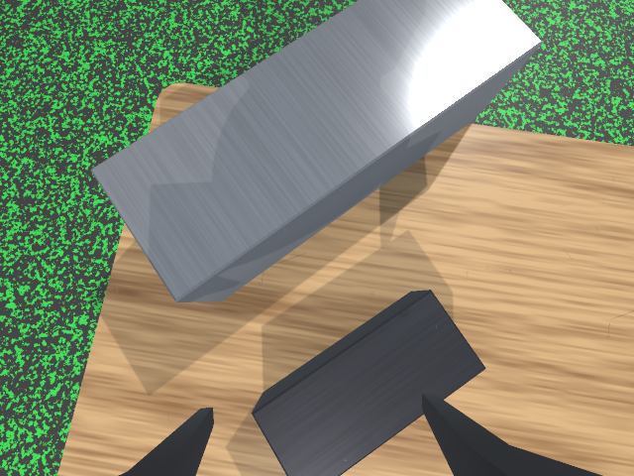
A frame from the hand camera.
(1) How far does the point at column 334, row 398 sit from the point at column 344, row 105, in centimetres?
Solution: 11.3
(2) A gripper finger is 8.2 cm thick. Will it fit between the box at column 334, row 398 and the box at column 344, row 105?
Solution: nope
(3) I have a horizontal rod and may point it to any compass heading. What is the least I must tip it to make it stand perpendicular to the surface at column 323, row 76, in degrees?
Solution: 90
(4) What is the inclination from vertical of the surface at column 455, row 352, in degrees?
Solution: 90
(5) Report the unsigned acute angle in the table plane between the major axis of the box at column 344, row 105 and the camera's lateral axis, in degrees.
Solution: 36
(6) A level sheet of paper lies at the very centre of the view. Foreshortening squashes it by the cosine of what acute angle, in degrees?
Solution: 11
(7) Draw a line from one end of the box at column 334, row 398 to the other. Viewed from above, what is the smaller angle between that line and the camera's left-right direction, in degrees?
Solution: 33
